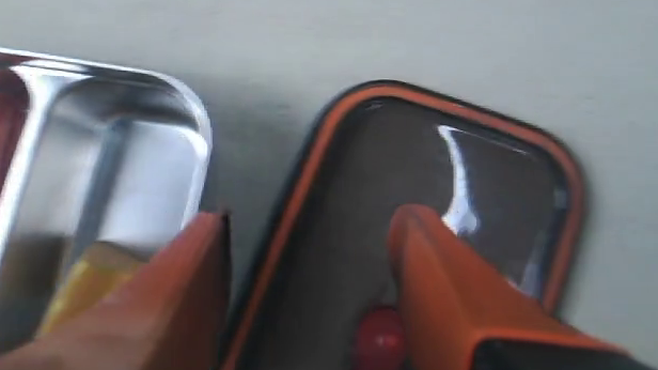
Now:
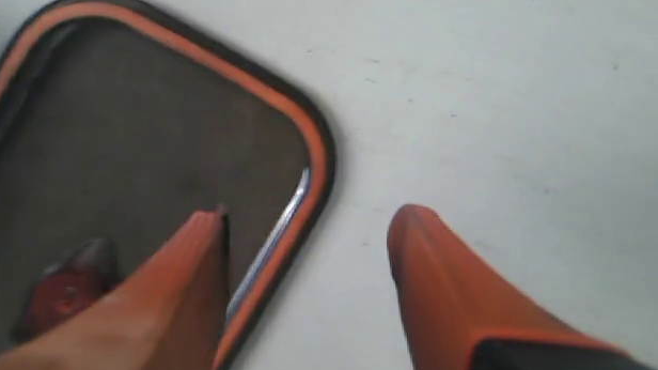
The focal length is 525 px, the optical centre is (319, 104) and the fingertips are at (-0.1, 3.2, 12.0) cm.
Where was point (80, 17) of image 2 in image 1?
[373, 97]
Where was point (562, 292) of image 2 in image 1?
out of view
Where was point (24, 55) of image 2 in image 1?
[331, 131]
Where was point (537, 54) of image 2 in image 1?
out of view
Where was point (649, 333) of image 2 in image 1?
out of view
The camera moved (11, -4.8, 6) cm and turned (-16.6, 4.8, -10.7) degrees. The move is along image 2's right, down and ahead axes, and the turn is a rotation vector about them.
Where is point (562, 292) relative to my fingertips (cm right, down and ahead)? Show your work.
In image 1: out of view, so can't triangulate
Depth by eye ≈ 25.9 cm
Right of the camera ≈ 11.9 cm
Down from the camera ≈ 9.1 cm
From the fingertips = (right, down, depth) - fingertips = (11.9, 9.1, 25.9) - (-0.1, 3.2, 12.0) = (12.0, 5.9, 13.9) cm
Between the fingers? no
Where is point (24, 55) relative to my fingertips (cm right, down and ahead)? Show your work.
In image 1: (331, 131)
Lens distortion: small
With the camera's turn undone = (331, 131) rotated by (16.6, -4.8, 10.7) degrees = (296, -25)
Parallax in x = 296 - 24 = 272 px
Pixels from centre = 296 - 319 = -23 px
Depth = (focal length × move right - pixels from centre × move ahead) / parallax = (525 × 11 - (-23) × 6) / 272 = (5775 - (-138)) / 272 = 5913 / 272 = 21.7 cm
Right of the camera ≈ -12.0 cm
Down from the camera ≈ -2.0 cm
From the fingertips = (right, down, depth) - fingertips = (-12.0, -2.0, 21.7) - (-0.1, 3.2, 12.0) = (-11.9, -5.2, 9.7) cm
Between the fingers? no
